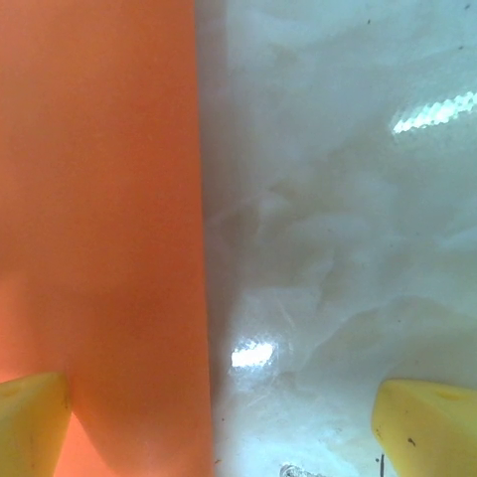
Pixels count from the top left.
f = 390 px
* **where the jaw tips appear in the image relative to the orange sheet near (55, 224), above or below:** below
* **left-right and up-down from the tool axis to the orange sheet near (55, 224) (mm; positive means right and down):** (-39, -38)
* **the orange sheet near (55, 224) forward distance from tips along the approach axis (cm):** 1.1
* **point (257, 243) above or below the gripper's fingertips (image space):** above
